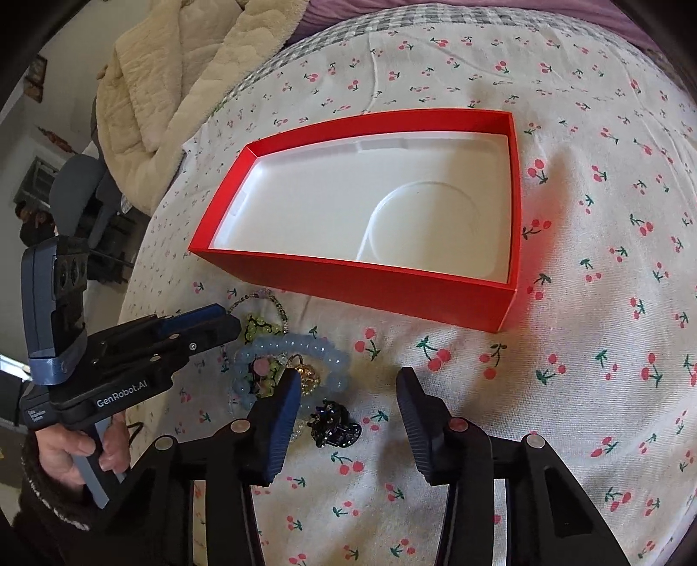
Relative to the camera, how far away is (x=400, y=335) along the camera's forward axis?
132 mm

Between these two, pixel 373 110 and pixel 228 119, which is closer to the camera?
pixel 373 110

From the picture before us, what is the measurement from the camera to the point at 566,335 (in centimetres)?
8.9

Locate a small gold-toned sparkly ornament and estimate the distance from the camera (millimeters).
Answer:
(307, 373), 148 millimeters

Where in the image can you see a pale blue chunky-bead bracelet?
[301, 348]

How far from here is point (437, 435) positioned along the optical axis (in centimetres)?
7.1

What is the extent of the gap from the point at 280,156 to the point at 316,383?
151 millimetres

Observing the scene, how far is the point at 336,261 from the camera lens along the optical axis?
9.5 centimetres

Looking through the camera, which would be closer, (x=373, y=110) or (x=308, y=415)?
(x=308, y=415)

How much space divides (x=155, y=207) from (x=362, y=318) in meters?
0.632

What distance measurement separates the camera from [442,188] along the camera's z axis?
110 millimetres

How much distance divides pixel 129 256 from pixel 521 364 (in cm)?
242.6

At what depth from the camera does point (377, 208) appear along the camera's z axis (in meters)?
0.123

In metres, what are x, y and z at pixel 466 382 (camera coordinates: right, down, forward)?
(0.053, 0.035, 0.111)

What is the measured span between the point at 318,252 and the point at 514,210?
0.090m

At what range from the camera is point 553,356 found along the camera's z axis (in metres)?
0.089

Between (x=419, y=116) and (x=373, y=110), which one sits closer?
(x=419, y=116)

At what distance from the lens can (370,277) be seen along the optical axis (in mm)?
97

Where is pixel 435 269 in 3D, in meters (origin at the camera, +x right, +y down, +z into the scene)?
(0.034, -0.014, 0.100)
